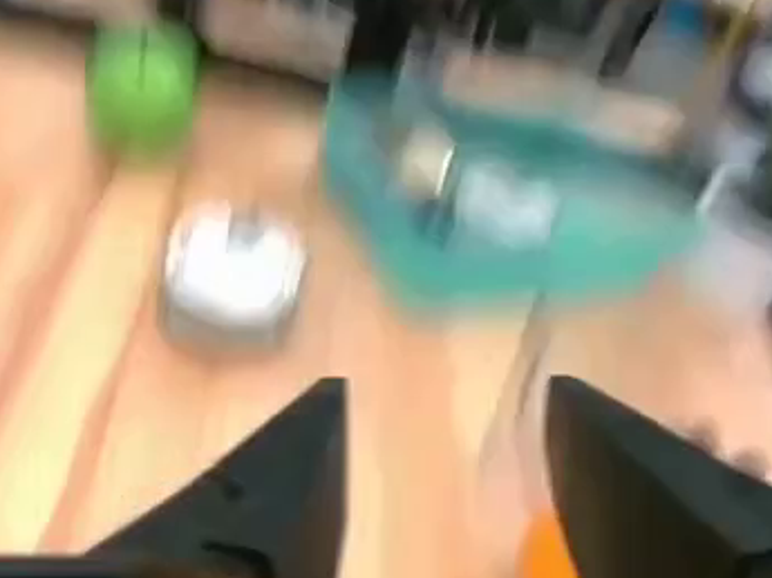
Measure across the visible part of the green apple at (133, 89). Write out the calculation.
Physical span ≈ 7.3 cm
Opposite edges: (88, 89), (195, 89)
Span in the image = 195 - 88 = 107 px
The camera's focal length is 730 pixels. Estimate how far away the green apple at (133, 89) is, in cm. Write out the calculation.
Distance = focal length · physical span / span in the image = 730 · 7.3 / 107 = 49.8 cm
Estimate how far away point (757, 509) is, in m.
0.065
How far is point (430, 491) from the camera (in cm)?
38.1
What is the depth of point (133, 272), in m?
0.447
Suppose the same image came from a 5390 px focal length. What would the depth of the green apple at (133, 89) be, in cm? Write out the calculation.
Distance = focal length · physical span / span in the image = 5390 · 7.3 / 107 = 367.7 cm
